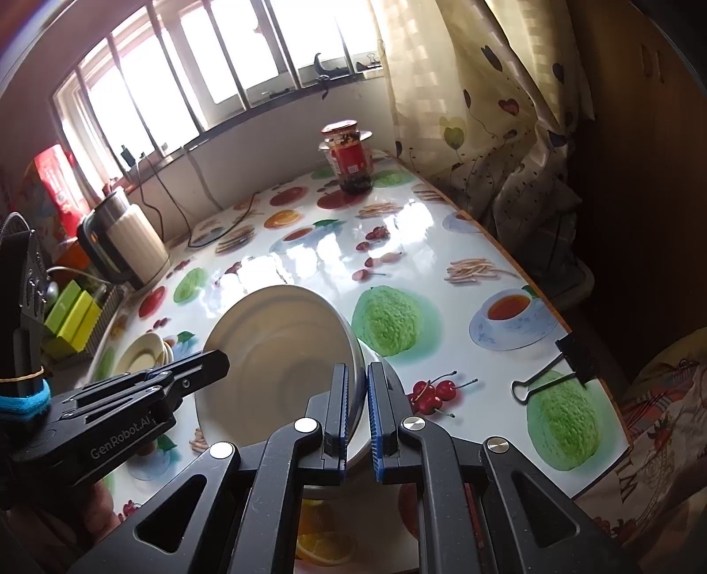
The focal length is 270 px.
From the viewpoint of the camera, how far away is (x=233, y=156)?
592 mm

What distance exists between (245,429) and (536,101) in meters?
0.608

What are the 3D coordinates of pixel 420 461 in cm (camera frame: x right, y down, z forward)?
(1.9, 4.5, 6.4)

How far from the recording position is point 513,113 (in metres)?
0.423

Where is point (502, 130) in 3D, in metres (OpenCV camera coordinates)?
(0.322, -0.366, 0.438)

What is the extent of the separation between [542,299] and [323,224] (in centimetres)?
34.6

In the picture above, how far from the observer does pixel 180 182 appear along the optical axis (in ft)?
1.944

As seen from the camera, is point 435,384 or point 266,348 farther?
point 435,384

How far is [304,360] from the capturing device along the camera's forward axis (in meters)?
0.157

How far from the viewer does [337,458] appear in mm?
68

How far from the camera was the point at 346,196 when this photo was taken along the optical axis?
49.2 centimetres

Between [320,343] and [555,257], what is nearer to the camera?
[320,343]

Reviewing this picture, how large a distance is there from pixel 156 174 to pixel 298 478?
2.720ft

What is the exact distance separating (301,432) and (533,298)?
264 mm

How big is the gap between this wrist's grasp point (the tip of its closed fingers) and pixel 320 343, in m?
0.032

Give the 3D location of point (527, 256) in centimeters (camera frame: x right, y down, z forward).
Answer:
(44.0, -11.0, 57.8)

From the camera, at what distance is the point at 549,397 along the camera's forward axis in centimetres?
17.2

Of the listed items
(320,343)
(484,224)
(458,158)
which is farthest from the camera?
(484,224)

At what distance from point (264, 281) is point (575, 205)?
88.1 cm

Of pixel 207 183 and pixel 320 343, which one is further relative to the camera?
pixel 207 183

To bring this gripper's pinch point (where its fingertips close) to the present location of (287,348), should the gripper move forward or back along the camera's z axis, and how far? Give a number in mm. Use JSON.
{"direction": "forward", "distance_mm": 29}

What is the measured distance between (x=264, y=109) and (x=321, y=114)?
0.146 m

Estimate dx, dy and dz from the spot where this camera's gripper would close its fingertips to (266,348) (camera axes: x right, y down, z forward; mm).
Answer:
(-55, -7, 31)

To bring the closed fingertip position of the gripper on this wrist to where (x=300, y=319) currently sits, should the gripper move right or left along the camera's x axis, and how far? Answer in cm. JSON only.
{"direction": "left", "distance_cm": 3.1}

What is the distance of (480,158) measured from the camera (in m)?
0.475

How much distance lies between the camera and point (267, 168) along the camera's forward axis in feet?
2.091

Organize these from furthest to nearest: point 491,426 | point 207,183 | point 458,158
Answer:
point 207,183 → point 458,158 → point 491,426
